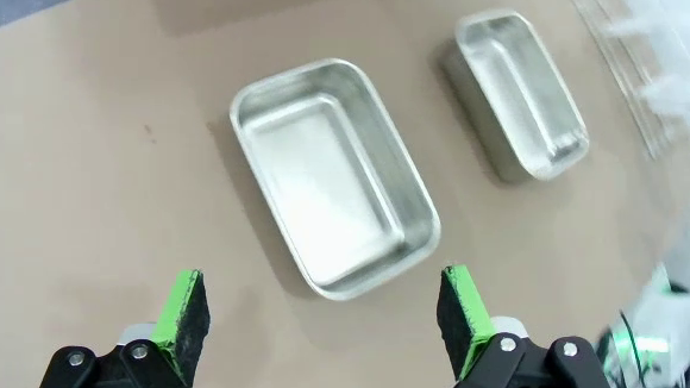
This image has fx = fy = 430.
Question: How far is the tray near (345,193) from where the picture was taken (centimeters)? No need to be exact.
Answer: About 32 centimeters.

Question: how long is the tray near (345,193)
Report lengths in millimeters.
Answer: About 167 millimeters.

